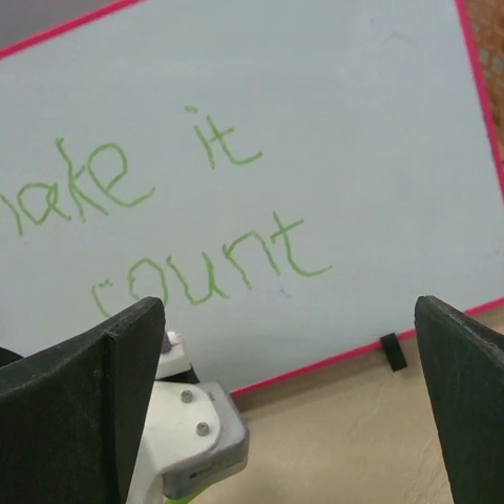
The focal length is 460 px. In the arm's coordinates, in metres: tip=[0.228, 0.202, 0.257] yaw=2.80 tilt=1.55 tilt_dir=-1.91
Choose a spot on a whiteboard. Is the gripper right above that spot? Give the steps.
Whiteboard: at (218, 154)
Spot straight below the gripper: (382, 474)
Gap right in the image ≈ -0.073 m
Gap up in the image ≈ 0.178 m
Image right, in the arm's axes = (cos(yaw), sin(yaw)) = (cos(2.80), sin(2.80)) = (-0.942, 0.335)
Image up, in the arm's axes = (-sin(yaw), cos(yaw)) = (-0.335, -0.942)
Move = gap right * image right + gap up * image up = -0.073 * (-0.942, 0.335) + 0.178 * (-0.335, -0.942) = (0.009, -0.192) m
New position = tip + move = (0.228, 0.202) + (0.009, -0.192) = (0.237, 0.010) m
Distance to move = sqrt(0.009^2 + (-0.192)^2) = 0.192 m
Lined up (within 0.02 m)? 0.192 >= 0.02, so no
